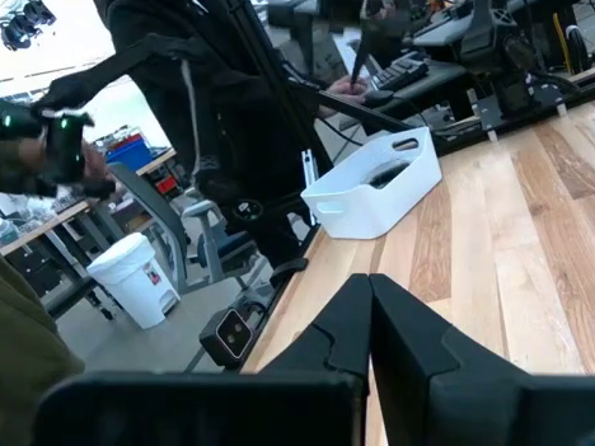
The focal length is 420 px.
The true width of the white perforated basket seen at column 359, row 210 is 20.9 cm.
Of the two, the dark hoodie seen at column 141, row 12 and the white perforated basket seen at column 359, row 210, the farther is the dark hoodie.
A straight line from the white perforated basket seen at column 359, row 210 to the dark hoodie seen at column 141, row 12 would be 55.8 cm long.
